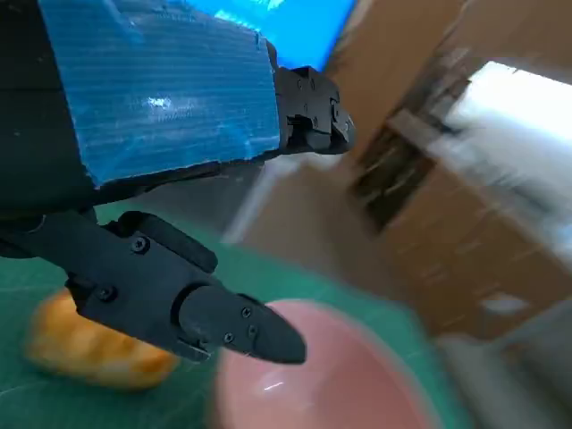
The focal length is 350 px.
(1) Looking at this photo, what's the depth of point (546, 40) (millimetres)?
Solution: 2164 mm
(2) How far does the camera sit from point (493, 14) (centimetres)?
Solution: 259.9 cm
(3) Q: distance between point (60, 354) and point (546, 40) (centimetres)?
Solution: 288.1 cm
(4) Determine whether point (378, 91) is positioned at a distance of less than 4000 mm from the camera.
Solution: yes
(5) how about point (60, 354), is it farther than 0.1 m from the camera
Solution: yes
